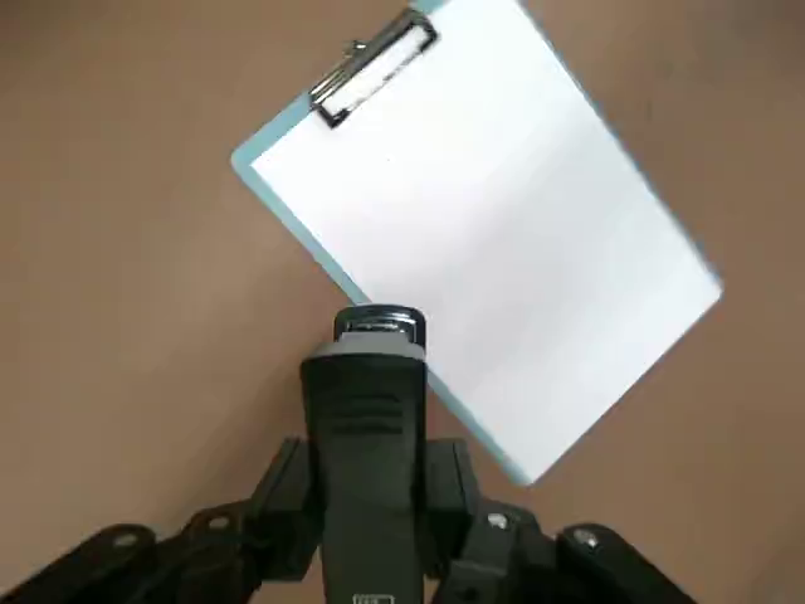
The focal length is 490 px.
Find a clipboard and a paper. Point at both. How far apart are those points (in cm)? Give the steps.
Clipboard: pixel (526, 434), depth ≈ 35.5 cm
Paper: pixel (476, 198), depth ≈ 33.4 cm
Offset across the image ≈ 17.3 cm
Depth offset = 35.5 − 33.4 = 2.1 cm
Distance = √(offset across the image² + depth offset²) = √(17.3² + 2.1²) = 17.4 cm
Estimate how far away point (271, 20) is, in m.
0.30
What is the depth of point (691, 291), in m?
0.37
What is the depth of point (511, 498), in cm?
35.8
